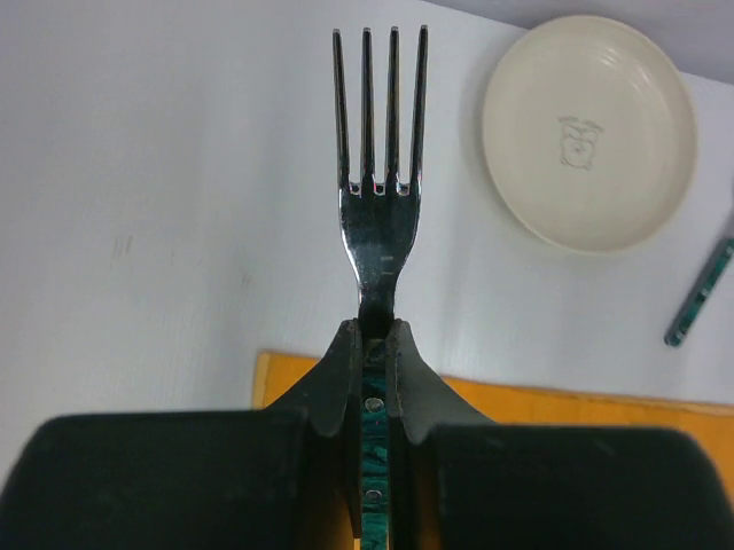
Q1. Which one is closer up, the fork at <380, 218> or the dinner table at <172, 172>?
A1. The fork sits closer.

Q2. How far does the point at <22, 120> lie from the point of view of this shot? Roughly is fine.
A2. About 32 centimetres from the camera.

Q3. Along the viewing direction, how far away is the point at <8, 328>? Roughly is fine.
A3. The camera is 32 centimetres from the point at <8, 328>.

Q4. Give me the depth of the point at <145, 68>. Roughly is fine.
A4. About 33 centimetres.

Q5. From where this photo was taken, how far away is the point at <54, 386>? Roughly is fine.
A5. About 32 centimetres.

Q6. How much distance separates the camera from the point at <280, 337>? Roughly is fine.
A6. It's about 35 centimetres away.

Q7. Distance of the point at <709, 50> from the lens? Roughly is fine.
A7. I'd say 40 centimetres.

